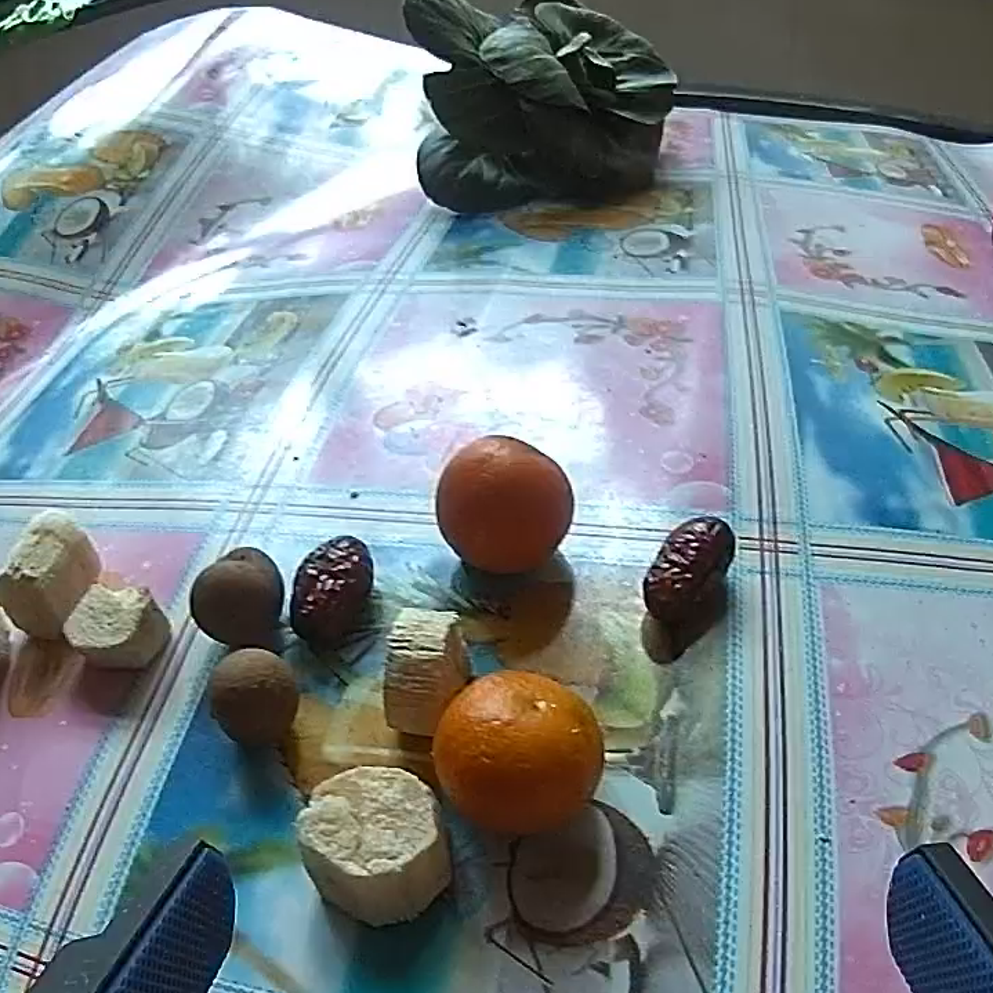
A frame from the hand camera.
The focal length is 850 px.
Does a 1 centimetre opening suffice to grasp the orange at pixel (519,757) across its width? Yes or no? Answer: No.
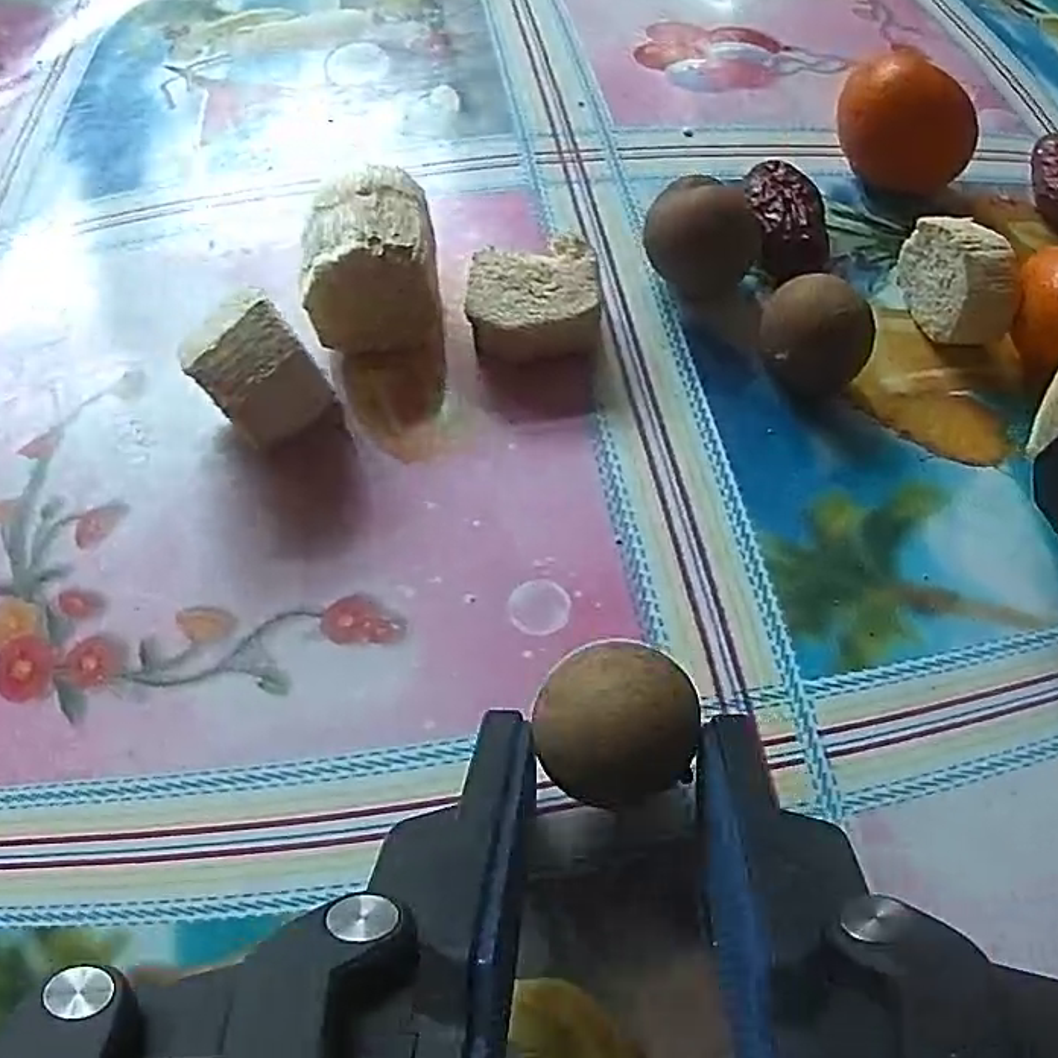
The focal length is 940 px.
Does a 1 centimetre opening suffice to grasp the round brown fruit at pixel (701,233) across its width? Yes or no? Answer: No.
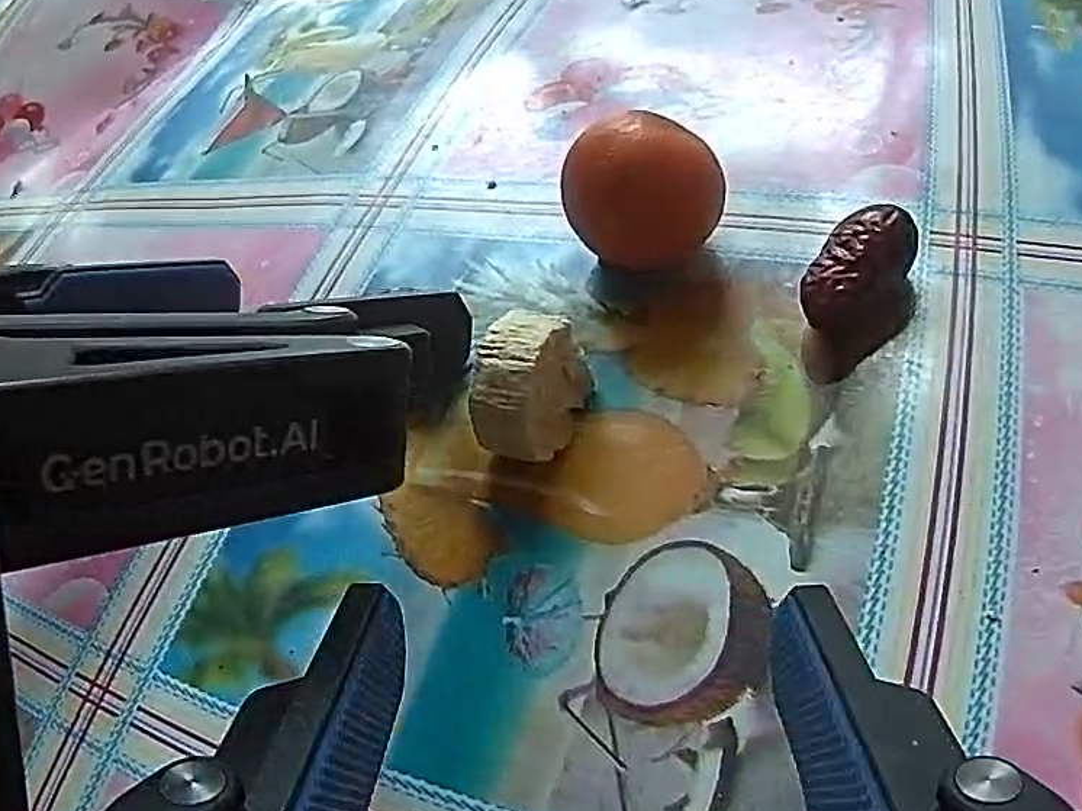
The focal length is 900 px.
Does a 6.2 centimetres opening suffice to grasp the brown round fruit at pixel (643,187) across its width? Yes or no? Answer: Yes.
